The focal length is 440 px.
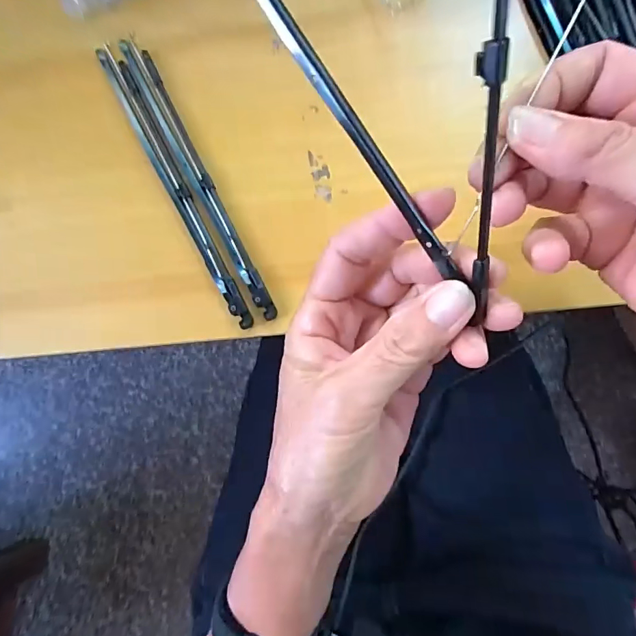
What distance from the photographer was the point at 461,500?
1.138 ft

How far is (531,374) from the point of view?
1.252 ft

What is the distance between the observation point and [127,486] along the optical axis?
0.771m

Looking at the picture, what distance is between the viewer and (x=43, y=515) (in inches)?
30.46

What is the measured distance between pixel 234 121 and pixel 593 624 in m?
0.415

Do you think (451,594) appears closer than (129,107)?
No

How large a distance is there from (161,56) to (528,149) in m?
0.223

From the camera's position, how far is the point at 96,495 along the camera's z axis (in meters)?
0.770

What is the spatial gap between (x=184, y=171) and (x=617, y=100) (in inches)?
8.06

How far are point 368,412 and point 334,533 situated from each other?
68 mm

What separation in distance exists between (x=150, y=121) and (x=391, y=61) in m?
0.143

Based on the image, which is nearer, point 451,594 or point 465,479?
point 451,594

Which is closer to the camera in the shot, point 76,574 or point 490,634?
point 490,634

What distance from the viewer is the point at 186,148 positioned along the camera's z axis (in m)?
0.250

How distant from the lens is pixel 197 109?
254mm

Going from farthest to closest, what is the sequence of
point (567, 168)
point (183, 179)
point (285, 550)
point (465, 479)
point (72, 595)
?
1. point (72, 595)
2. point (465, 479)
3. point (183, 179)
4. point (285, 550)
5. point (567, 168)

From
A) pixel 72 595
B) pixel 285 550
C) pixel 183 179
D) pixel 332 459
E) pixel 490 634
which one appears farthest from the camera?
pixel 72 595

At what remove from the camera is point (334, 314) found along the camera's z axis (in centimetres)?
18.0

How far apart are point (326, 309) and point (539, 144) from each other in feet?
0.312

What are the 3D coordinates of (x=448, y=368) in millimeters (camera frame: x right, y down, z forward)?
(110, 43, 369)

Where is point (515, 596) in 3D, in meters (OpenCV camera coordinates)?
(0.140, 0.198, 0.309)

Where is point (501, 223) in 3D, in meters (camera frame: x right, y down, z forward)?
(0.064, -0.033, 0.152)

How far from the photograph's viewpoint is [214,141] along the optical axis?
25.0cm
